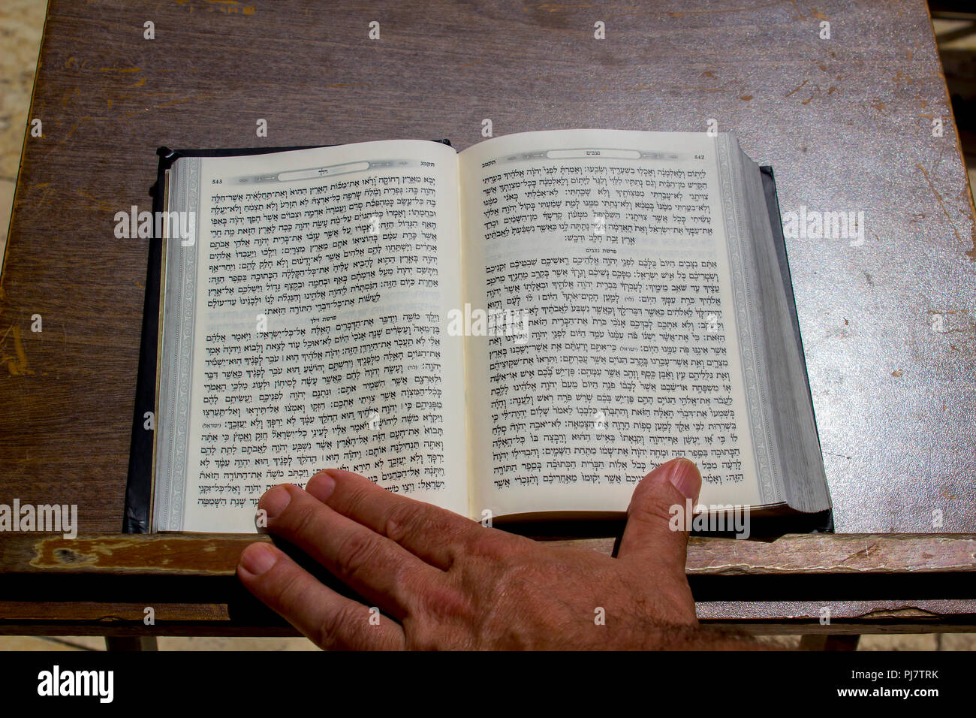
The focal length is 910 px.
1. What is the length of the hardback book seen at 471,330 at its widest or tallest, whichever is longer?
28 centimeters
